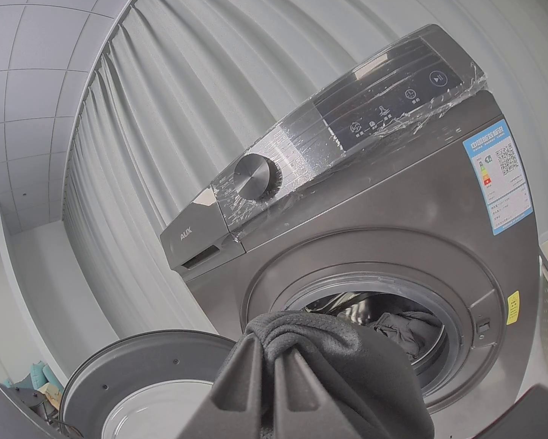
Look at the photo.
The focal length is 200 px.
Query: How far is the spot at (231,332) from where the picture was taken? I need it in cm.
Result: 38.5
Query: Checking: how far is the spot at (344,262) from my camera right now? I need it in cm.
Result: 24.9
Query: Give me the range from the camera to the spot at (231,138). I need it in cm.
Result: 88.9
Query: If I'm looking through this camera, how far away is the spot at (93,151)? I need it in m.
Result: 1.392
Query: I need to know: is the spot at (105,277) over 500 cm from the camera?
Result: no
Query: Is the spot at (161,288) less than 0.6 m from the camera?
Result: no
